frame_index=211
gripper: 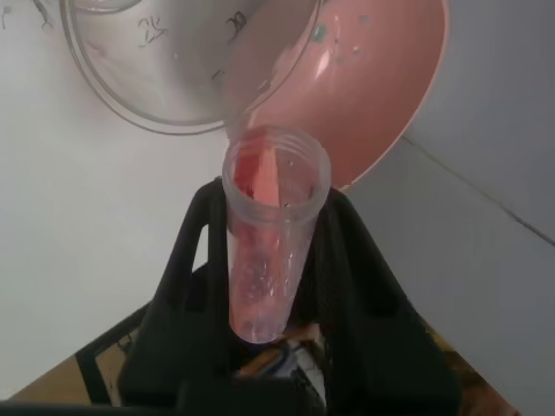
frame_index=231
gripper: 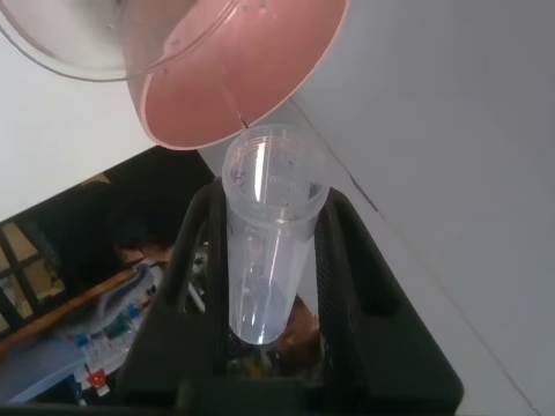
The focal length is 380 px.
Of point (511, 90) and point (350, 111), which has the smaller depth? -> Point (511, 90)
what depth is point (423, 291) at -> 44.0 cm
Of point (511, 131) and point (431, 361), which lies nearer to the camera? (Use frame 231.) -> Point (431, 361)
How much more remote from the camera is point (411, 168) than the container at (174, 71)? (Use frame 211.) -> 24.6 cm
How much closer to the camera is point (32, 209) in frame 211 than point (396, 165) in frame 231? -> 15.6 cm
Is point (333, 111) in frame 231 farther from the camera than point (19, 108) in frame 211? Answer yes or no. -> Yes
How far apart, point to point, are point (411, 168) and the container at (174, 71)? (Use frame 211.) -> 33.2 cm
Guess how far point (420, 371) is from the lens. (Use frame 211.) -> 6.9 cm
